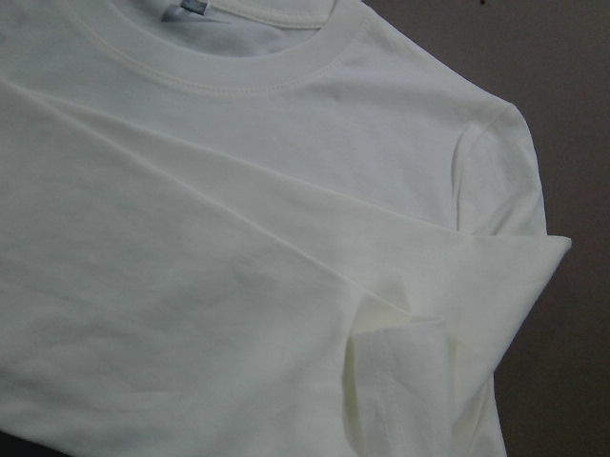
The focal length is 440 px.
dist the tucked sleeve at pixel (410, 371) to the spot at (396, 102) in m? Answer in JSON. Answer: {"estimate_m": 0.166}
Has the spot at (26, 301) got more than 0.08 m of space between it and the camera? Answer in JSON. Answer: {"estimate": true}
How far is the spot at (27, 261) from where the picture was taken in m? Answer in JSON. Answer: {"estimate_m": 0.204}
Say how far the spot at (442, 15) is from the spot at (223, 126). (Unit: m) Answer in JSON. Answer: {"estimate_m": 0.183}
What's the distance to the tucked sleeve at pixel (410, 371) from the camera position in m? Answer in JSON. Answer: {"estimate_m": 0.243}
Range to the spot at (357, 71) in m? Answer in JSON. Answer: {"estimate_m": 0.282}
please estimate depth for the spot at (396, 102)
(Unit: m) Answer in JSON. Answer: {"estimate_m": 0.284}
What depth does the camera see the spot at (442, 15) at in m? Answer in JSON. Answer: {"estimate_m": 0.313}
